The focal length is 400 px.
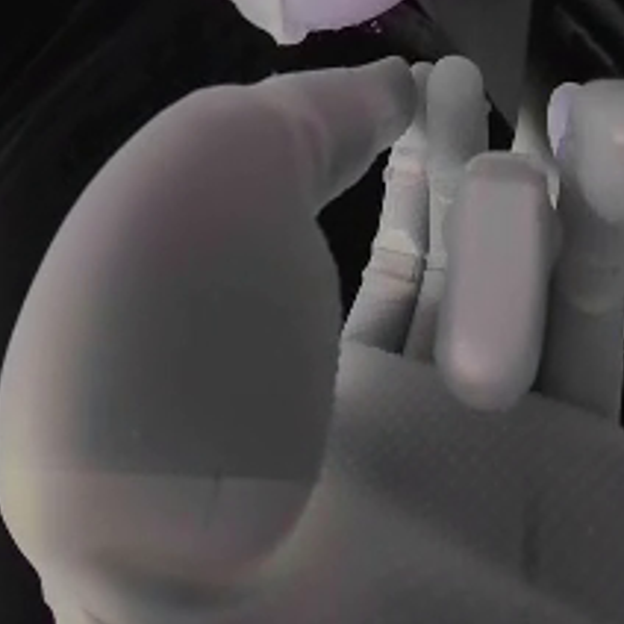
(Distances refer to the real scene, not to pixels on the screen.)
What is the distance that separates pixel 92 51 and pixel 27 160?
1.008ft

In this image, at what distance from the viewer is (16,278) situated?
0.856m

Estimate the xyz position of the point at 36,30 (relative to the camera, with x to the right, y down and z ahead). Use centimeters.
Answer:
(-85.4, -62.1, 90.1)

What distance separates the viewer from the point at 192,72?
0.744 metres

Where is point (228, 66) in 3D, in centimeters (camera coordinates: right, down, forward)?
(-17.2, -38.7, 71.8)

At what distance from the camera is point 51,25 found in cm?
91.2

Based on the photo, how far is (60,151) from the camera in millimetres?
858

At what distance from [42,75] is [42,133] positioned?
19.7 centimetres

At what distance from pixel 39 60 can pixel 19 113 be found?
0.495ft

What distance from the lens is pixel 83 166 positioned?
818mm

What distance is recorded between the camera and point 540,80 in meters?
0.214

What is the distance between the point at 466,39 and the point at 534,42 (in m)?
0.110

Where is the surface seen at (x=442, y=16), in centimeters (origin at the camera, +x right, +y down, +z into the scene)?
(12.3, -21.0, 30.7)

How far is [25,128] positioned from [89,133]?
333mm

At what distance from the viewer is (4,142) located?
967mm

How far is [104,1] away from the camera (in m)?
0.888

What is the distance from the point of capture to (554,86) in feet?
0.669

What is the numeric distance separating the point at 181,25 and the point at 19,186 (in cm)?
59.2
